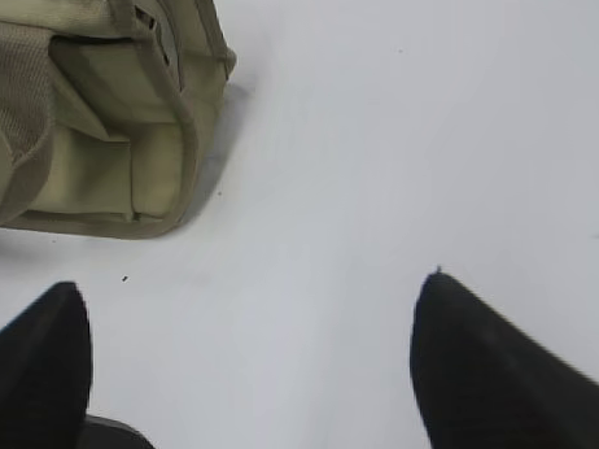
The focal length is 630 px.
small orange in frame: no
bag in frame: yes
